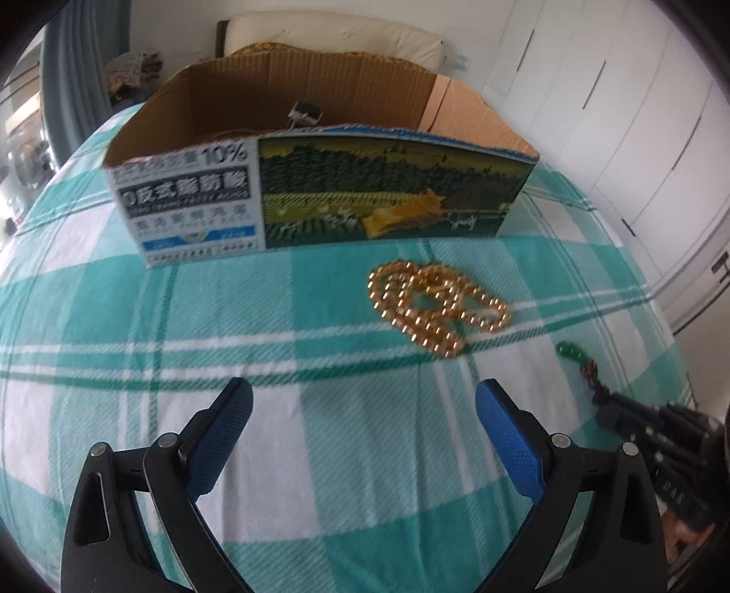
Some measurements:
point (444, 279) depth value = 174 millimeters
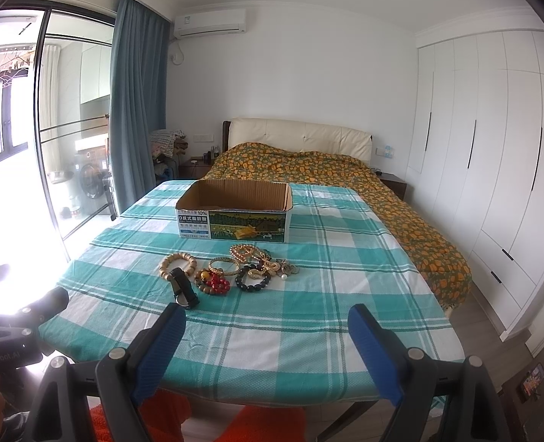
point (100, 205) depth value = 1944 millimeters
